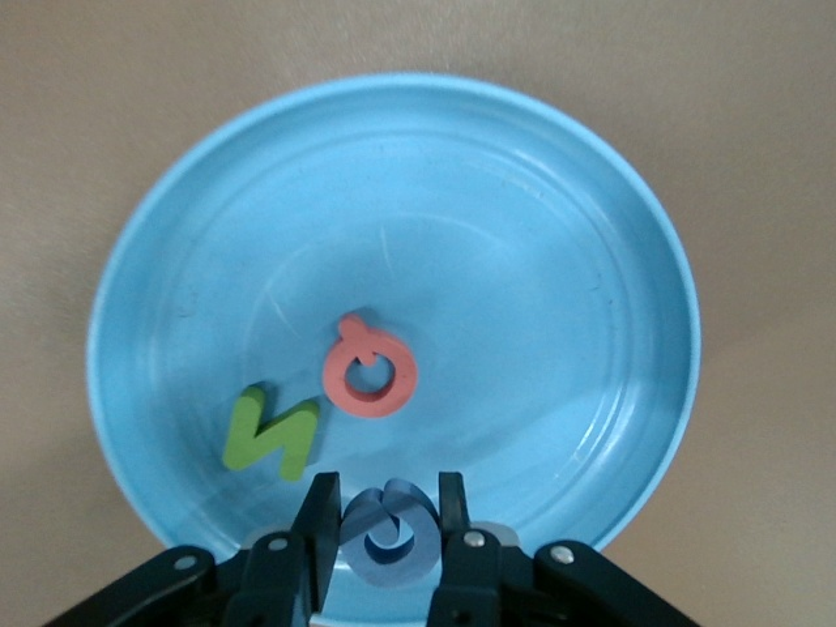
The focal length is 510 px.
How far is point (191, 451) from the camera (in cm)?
18.1
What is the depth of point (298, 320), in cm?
17.6
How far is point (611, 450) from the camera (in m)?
0.19
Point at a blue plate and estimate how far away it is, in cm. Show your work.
Position in the image: (391, 182)
Endpoints: (91, 320), (698, 310)
Apparent span = √((698 - 91)² + (320 - 310)²) = 607 px
True span ≈ 18.6 cm
Depth = focal length · true span / apparent span = 510 · 18.6 / 607 = 15.6 cm
